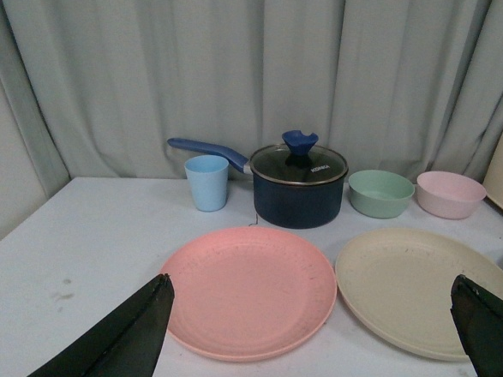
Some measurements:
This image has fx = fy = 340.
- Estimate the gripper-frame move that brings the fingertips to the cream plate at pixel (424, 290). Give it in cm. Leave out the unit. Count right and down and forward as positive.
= [19.0, 25.2, 25.4]
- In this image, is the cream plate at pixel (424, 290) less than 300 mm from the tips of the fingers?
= No.
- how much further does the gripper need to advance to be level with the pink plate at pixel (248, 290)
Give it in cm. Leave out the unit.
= 25.5
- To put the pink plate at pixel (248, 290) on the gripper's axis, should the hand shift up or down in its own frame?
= down
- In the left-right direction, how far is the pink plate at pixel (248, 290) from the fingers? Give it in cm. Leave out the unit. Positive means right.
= -4.1
